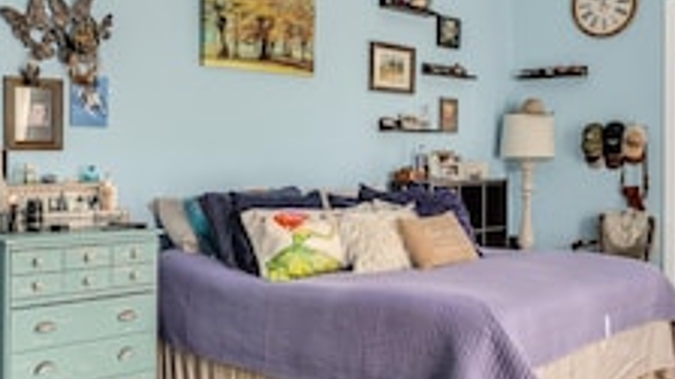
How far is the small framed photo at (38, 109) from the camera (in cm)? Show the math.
Endpoints: (40, 76), (40, 151)
Actual span ≈ 33.2 cm
Span in pixels = 151 - 76 = 75 px
Focal length ≈ 880 px
Distance = focal length · actual span / span in pixels = 880 · 33.2 / 75 = 389.5 cm
